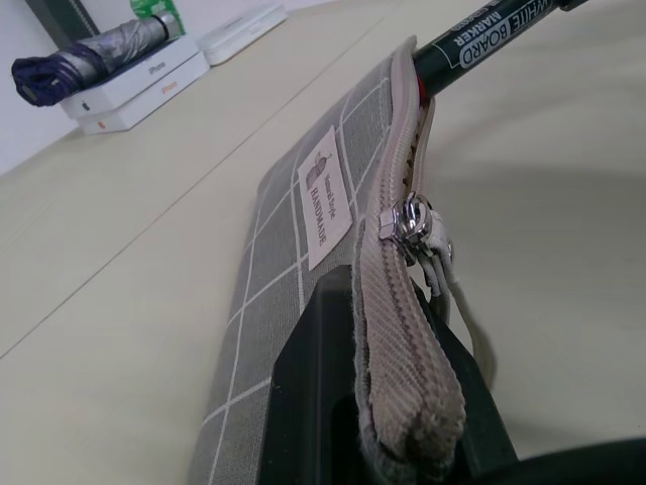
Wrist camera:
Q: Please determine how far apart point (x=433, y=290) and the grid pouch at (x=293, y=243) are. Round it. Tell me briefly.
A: A straight line from point (x=433, y=290) to the grid pouch at (x=293, y=243) would be 8 centimeters long.
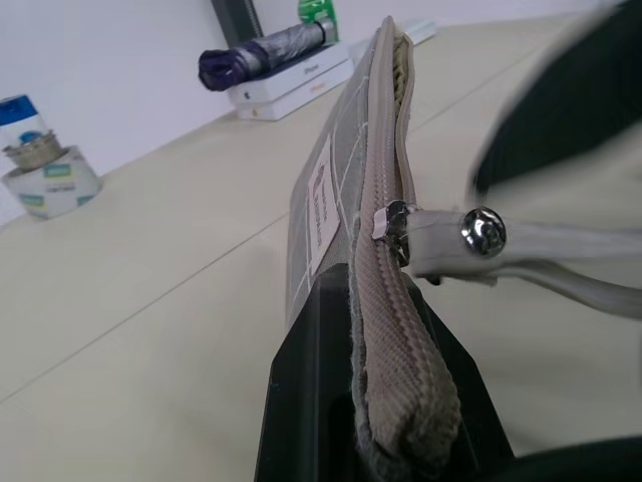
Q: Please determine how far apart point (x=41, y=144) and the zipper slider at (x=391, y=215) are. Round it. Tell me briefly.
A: A straight line from point (x=41, y=144) to the zipper slider at (x=391, y=215) would be 53 centimeters long.
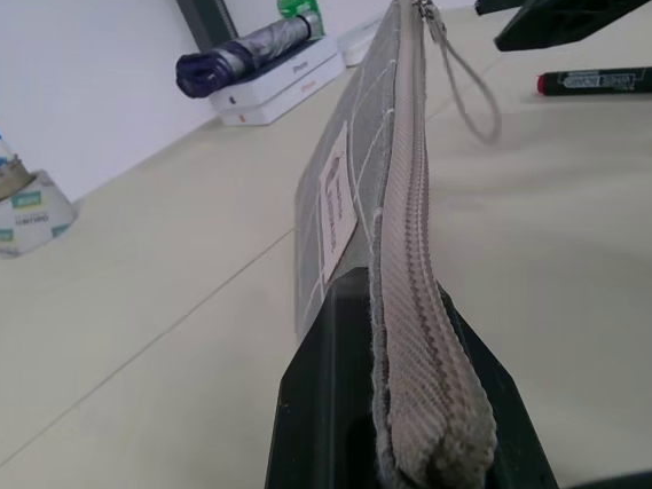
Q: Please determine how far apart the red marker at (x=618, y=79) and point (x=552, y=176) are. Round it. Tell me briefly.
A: A straight line from the red marker at (x=618, y=79) to point (x=552, y=176) would be 12 centimeters long.
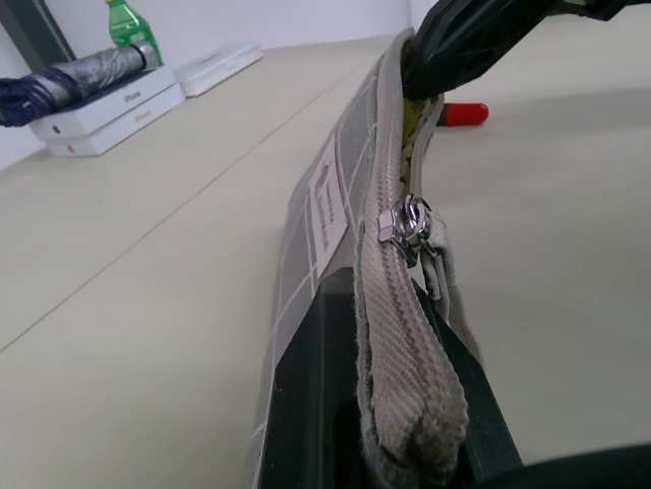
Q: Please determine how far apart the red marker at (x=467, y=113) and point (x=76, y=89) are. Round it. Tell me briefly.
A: A straight line from the red marker at (x=467, y=113) to point (x=76, y=89) would be 46 centimeters long.
